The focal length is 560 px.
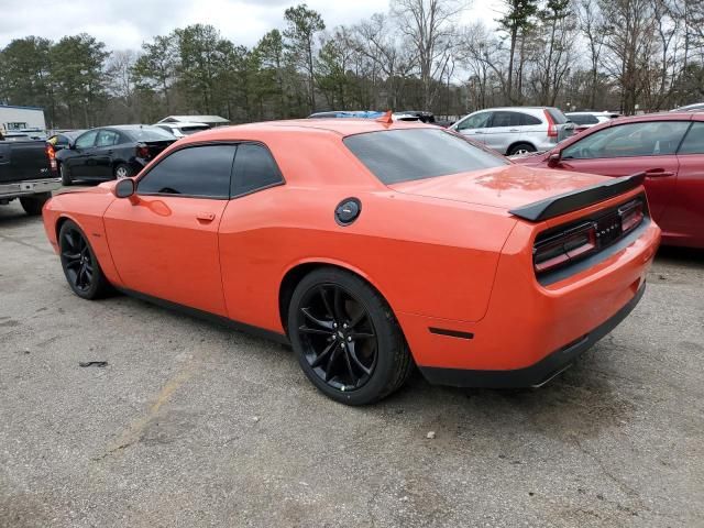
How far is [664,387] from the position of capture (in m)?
2.98

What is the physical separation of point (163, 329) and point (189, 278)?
0.73 m

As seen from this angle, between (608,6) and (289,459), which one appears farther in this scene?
(608,6)

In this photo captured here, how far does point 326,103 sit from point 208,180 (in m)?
56.7

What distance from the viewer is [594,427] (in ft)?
8.64

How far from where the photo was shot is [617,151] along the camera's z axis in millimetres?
5656

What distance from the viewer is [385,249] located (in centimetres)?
252

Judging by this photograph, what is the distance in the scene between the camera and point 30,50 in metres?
61.6

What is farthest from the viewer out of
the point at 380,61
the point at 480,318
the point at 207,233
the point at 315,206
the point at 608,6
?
the point at 380,61

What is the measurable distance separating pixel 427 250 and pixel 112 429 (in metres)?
1.83

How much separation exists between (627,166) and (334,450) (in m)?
4.37

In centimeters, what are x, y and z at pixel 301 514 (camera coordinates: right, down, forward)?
(-19, 97, 217)

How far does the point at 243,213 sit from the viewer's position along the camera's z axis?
10.6 feet

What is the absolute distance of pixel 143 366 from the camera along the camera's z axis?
11.6ft

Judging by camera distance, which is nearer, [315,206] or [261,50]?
[315,206]

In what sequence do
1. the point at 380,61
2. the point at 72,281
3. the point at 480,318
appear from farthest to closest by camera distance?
the point at 380,61 > the point at 72,281 > the point at 480,318

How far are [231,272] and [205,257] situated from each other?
0.26 meters

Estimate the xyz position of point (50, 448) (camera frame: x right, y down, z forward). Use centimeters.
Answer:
(-145, 88, 268)

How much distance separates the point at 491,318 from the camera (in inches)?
89.8

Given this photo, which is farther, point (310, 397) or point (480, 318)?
point (310, 397)

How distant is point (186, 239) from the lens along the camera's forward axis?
357cm

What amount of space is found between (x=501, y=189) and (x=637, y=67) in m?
19.2

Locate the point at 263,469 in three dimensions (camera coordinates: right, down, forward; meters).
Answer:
(-0.39, 0.90, 2.46)
